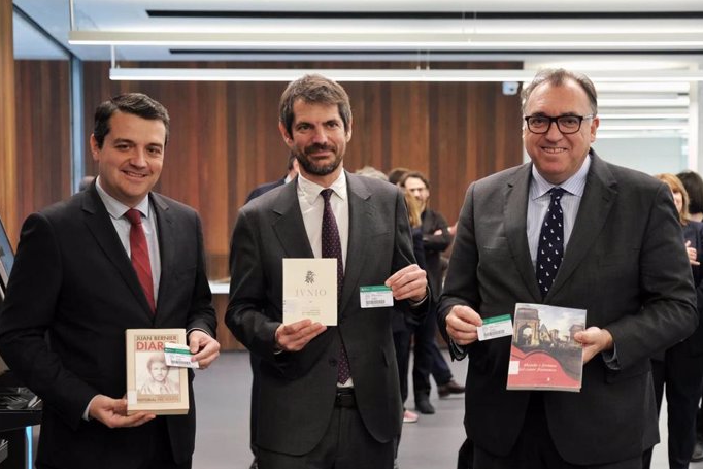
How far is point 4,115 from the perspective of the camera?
536 centimetres

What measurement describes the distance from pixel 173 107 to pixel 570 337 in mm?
8442

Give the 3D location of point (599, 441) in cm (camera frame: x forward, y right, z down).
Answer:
(226, 66, 55)

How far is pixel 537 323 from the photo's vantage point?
2.21 meters

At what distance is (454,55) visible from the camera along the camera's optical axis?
388 inches

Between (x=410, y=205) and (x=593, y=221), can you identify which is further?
(x=410, y=205)

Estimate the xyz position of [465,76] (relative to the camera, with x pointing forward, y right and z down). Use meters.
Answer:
(7.77, 1.04, -1.44)

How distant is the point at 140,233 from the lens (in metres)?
2.44

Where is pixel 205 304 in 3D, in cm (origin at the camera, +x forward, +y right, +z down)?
(262, -45, 22)

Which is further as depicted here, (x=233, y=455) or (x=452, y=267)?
(x=233, y=455)

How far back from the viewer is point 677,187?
508cm

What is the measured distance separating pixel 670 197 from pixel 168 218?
145 cm

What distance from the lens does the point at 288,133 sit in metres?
2.50

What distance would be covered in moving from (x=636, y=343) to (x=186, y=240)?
1.31m

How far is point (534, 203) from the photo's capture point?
2435mm

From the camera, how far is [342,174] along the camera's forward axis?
258 cm

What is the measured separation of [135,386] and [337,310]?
1.94 ft

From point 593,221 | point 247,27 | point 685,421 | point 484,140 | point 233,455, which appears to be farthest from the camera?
point 484,140

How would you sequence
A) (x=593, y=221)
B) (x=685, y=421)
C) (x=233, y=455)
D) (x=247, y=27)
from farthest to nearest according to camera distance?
(x=247, y=27) > (x=233, y=455) > (x=685, y=421) > (x=593, y=221)

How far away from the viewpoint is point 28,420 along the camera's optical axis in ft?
9.95

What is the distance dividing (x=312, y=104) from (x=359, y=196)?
1.03 ft

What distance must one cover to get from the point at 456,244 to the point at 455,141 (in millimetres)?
7816
